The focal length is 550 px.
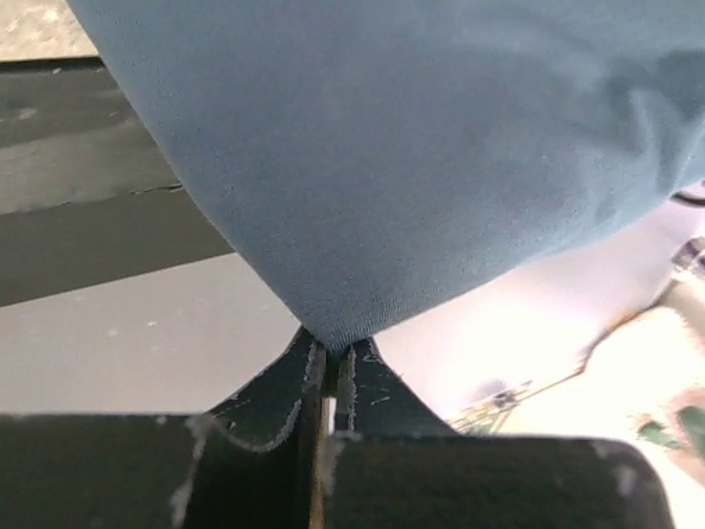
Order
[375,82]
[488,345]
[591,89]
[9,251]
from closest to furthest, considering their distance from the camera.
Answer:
1. [375,82]
2. [591,89]
3. [9,251]
4. [488,345]

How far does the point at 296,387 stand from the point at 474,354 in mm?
555

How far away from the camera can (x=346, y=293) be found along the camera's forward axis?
13.6 cm

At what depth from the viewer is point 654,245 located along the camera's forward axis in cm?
65.4

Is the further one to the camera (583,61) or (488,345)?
(488,345)

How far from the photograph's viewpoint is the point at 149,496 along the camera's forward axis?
0.031 m

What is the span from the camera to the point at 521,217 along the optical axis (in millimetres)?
148

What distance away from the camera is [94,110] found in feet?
0.760

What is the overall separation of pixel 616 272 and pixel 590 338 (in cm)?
17.2

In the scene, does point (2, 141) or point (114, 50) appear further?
point (2, 141)

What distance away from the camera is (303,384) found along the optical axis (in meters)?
0.092

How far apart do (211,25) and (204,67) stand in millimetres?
14

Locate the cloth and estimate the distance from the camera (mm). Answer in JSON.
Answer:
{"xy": [447, 99], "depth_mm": 167}

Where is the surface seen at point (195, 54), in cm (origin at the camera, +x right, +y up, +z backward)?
(-4.3, 5.8, -15.0)

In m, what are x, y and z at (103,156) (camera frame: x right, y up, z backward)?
(-0.112, 0.049, -0.246)

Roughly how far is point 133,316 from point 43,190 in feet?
0.332

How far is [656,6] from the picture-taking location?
0.197 m

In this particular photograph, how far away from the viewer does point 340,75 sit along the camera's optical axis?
0.518 feet
